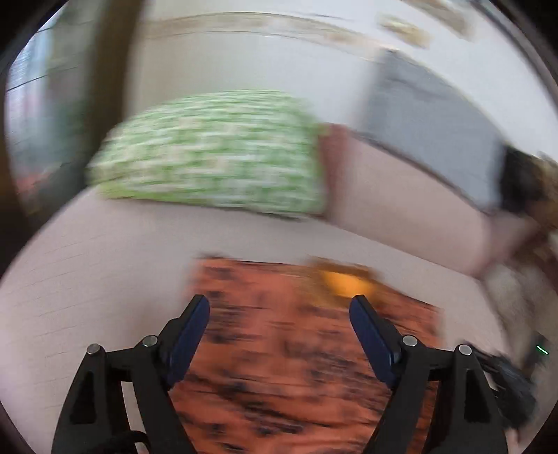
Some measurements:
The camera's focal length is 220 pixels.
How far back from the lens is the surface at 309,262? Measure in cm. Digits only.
41.2

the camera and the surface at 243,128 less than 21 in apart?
yes

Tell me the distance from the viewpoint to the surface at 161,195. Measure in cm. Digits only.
38.5

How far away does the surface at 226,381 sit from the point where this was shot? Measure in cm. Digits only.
18.9

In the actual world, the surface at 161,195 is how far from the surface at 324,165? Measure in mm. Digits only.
411

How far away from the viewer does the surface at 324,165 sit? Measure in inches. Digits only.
21.3

